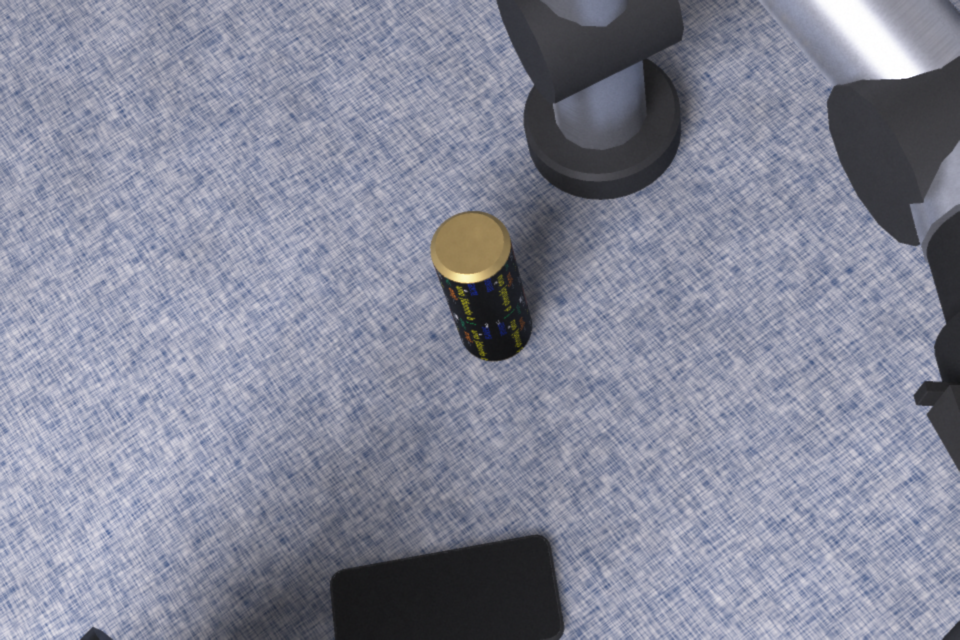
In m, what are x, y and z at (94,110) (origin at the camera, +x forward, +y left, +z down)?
(1.246, 0.314, -0.171)

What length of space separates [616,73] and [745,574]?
13.66 inches

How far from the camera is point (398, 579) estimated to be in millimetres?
1030

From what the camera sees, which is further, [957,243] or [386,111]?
[386,111]

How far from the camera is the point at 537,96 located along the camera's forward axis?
1148mm

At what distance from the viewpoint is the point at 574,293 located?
3.650ft

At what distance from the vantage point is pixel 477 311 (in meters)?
1.019

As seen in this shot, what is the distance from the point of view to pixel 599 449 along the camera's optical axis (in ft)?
3.473

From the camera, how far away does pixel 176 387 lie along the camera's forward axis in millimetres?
1126

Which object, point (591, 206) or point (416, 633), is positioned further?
point (591, 206)

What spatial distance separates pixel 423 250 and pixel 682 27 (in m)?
0.263

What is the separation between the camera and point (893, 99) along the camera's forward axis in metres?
0.724

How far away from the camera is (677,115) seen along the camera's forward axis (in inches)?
44.36

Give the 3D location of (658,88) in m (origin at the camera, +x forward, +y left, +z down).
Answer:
(1.136, -0.133, -0.172)

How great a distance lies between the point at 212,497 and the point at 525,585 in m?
0.236

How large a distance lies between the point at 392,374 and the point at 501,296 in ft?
0.440

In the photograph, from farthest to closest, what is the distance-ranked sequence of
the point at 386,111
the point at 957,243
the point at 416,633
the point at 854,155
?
1. the point at 386,111
2. the point at 416,633
3. the point at 854,155
4. the point at 957,243
